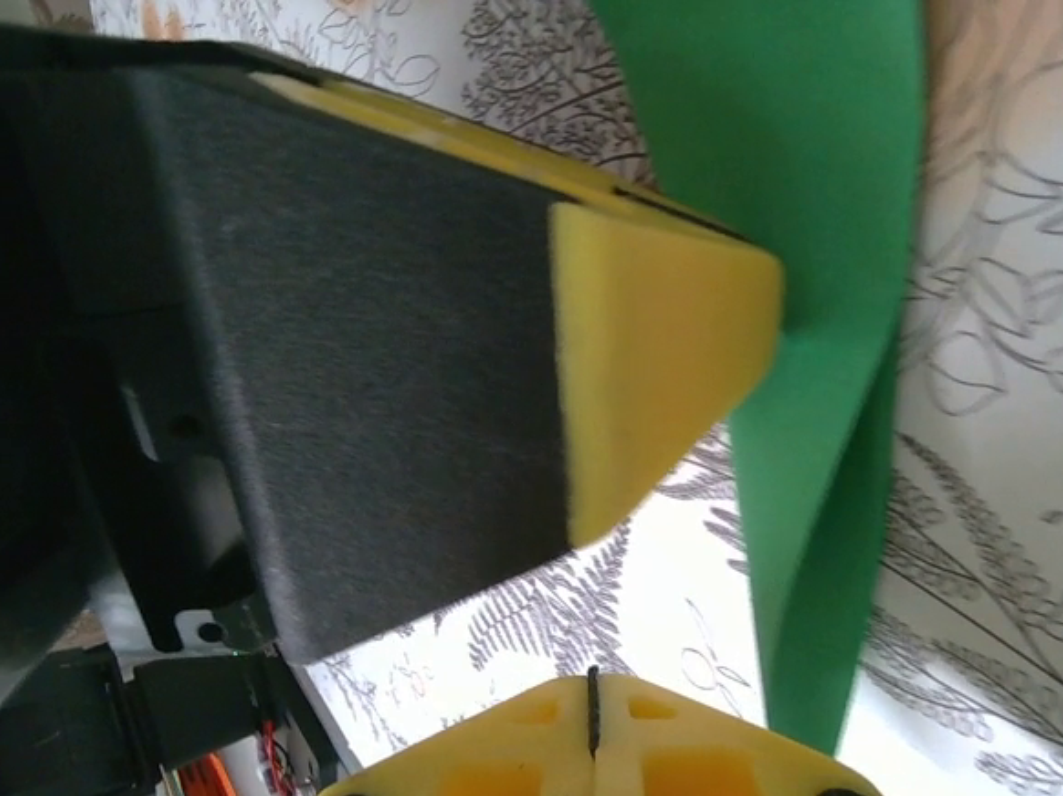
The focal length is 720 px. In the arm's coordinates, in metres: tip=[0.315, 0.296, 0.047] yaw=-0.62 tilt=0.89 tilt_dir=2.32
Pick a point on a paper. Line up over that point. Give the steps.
Paper: at (817, 219)
Where the gripper would land: (747, 623)
Offset right in the image ≈ 0.007 m
Offset up in the image ≈ 0.060 m
Image right, in the arm's axes = (cos(yaw), sin(yaw)) = (cos(-0.62), sin(-0.62)) = (0.814, -0.581)
Image up, in the arm's axes = (-sin(yaw), cos(yaw)) = (0.581, 0.814)
Move = offset right × image right + offset up × image up = 0.007 × (0.814, -0.581) + 0.060 × (0.581, 0.814) = (0.041, 0.045) m
Goal = tip + move = (0.315, 0.296) + (0.041, 0.045) = (0.356, 0.341) m
Length of the move = √(0.041² + 0.045²) = 0.061 m
Already lined up (within 0.02 m)? 0.061 ≥ 0.02, so no
